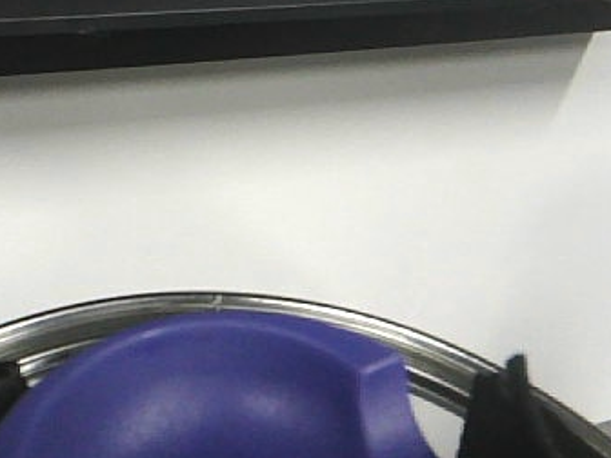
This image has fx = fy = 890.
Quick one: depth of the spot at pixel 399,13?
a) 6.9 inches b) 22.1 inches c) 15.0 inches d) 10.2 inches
c
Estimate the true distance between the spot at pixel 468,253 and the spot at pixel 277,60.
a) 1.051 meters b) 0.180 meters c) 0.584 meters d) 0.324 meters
b
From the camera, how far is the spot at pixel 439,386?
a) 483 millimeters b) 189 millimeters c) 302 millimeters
b
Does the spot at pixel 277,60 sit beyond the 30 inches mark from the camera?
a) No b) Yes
a
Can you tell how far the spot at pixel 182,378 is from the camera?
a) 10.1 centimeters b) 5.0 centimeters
a
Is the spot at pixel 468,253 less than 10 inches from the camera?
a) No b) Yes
a
